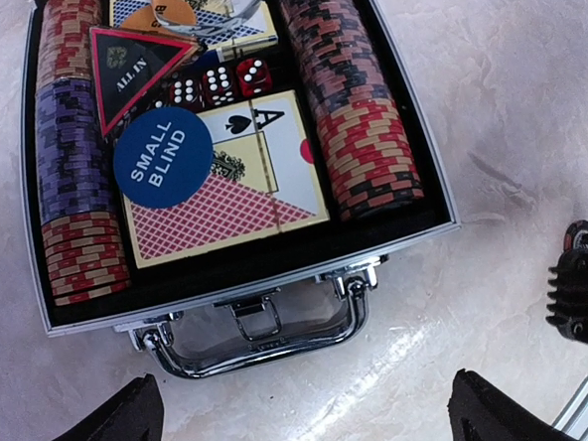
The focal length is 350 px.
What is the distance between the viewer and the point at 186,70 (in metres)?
0.165

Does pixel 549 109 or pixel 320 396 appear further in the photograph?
pixel 549 109

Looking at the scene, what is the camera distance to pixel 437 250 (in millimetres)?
180

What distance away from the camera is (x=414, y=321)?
17.6cm

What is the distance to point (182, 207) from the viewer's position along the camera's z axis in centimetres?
15.1

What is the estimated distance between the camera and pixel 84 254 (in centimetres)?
13.1

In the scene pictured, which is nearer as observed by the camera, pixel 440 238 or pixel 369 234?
pixel 369 234

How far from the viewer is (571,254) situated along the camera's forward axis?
10.4 centimetres

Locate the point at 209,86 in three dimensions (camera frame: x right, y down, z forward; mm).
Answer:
(-42, -66, 163)

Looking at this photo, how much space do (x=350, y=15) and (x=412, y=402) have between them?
0.206 meters

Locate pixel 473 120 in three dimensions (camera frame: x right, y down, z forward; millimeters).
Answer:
(110, -62, 190)

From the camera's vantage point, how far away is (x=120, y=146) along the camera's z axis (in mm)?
149

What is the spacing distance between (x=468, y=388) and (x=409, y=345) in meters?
0.097

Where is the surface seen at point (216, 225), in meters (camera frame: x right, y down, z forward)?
(-0.034, 0.002, 0.151)

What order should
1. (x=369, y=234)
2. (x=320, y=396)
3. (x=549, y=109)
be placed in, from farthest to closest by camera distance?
1. (x=549, y=109)
2. (x=320, y=396)
3. (x=369, y=234)

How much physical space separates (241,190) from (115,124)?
0.070 m

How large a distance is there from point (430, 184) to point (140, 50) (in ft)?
0.497

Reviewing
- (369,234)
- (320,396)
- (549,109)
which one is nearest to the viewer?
(369,234)

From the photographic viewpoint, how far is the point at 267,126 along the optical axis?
15.6 cm

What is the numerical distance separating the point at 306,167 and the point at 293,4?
8.5cm

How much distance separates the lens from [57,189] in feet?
0.433

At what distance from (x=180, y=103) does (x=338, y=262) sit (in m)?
0.108
